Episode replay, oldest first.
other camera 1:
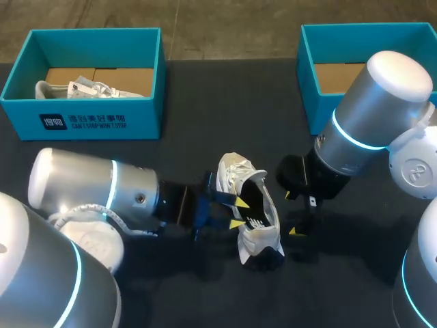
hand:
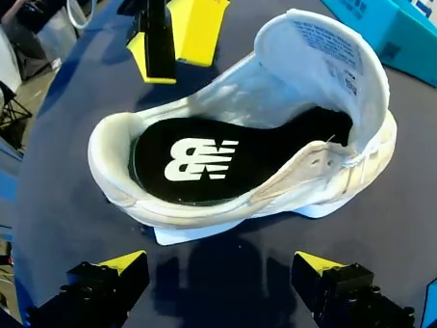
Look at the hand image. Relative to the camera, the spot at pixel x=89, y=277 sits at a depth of 6 cm.
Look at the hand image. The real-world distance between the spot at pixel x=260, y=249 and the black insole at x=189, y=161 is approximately 11 cm.
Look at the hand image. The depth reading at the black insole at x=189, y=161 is 13 cm.
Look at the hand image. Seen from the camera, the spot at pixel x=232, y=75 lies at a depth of 12 cm.
